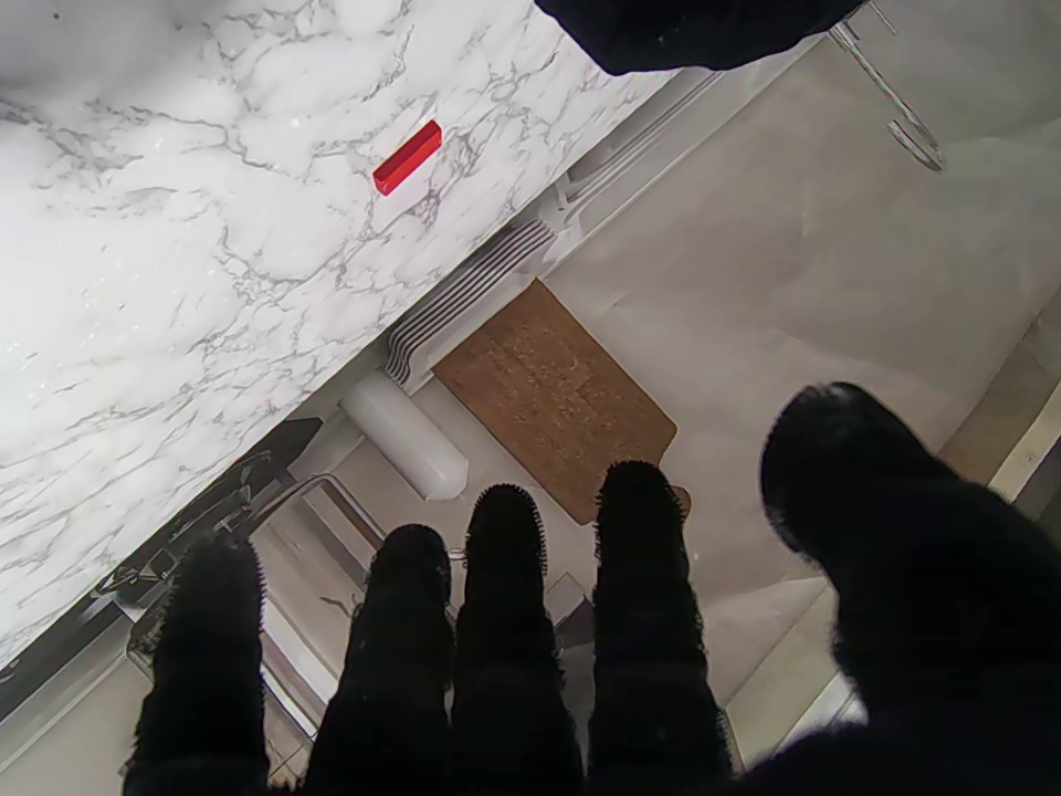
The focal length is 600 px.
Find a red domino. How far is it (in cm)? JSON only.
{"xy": [426, 142], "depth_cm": 32.1}
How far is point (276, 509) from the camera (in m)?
0.645
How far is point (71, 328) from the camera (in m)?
0.222
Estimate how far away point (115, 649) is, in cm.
61.1
